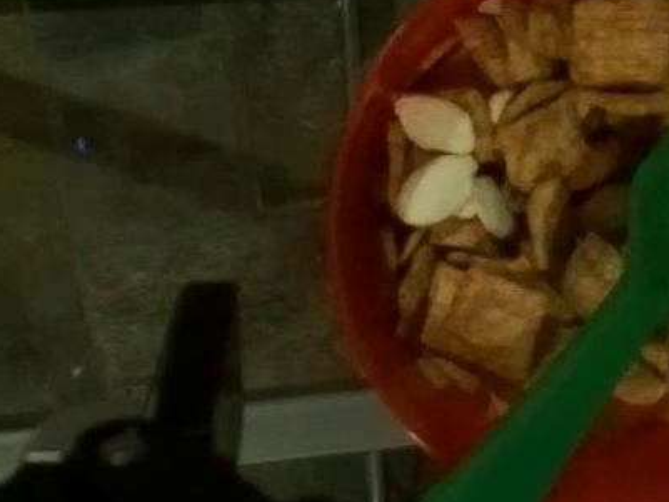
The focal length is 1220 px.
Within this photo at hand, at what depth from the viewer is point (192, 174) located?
3.415ft

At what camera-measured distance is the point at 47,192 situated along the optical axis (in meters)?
1.025

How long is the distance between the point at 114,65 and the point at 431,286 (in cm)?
80.3

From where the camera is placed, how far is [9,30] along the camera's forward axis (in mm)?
1004

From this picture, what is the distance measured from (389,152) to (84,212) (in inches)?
31.79

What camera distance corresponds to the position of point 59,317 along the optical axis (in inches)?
41.02

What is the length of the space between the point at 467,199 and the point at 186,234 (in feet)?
2.642

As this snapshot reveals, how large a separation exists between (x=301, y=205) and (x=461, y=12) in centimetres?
80.9

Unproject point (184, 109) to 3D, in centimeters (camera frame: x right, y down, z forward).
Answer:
(-12.7, -12.1, 103.3)

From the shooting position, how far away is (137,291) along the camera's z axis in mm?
1048

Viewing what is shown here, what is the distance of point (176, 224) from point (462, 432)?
0.809 metres

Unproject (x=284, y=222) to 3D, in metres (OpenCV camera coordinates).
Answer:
(-0.043, -0.025, 1.056)

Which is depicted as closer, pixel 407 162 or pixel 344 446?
pixel 407 162

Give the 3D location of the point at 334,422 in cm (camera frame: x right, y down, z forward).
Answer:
(0.0, 4.2, 30.1)

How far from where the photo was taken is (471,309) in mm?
254

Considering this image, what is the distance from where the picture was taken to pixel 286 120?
1.045 meters

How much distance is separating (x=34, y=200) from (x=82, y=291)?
0.086 meters

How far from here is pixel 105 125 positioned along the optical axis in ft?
3.363

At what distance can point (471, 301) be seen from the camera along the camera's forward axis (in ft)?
0.835
